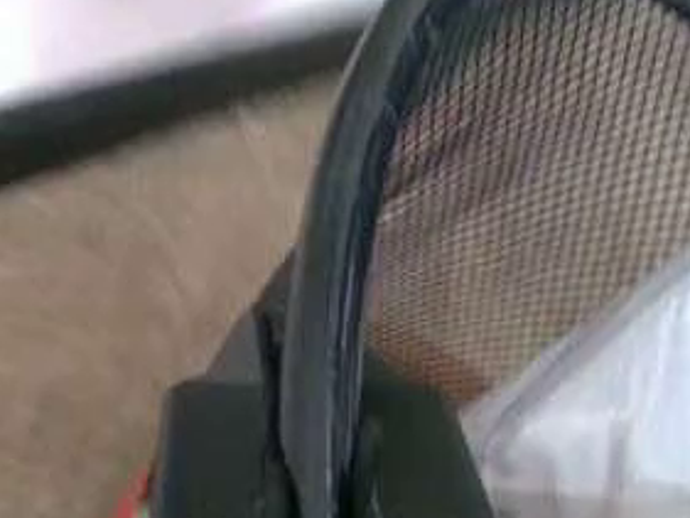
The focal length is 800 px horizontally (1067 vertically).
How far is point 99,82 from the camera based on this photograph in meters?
0.41

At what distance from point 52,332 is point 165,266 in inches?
2.95

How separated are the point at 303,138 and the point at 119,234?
0.14 meters

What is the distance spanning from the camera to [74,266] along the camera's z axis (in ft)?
1.42

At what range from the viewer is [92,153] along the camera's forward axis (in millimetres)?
448

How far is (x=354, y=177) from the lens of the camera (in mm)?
121

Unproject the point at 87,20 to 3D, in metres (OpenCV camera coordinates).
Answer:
(-0.122, -0.085, 0.375)

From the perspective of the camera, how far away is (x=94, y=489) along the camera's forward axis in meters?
0.39

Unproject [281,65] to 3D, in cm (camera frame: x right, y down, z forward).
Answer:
(-4.0, -8.8, 49.9)

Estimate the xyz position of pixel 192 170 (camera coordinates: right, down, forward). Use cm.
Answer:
(-9.4, -4.1, 49.2)

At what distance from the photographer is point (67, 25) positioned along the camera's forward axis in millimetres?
370

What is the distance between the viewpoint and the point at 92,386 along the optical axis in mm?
413

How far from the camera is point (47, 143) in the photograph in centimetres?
41.8

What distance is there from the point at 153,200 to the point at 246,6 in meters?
0.10

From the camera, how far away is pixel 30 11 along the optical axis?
35.0cm
